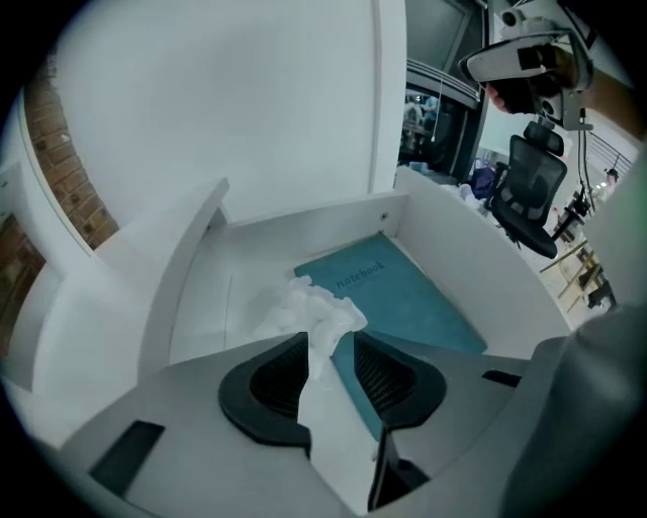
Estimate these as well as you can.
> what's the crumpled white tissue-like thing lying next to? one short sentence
It's next to the notebook, partly overlapping it.
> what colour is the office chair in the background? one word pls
Black
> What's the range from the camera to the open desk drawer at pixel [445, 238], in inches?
6.4 inches.
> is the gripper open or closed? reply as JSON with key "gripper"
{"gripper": "open"}
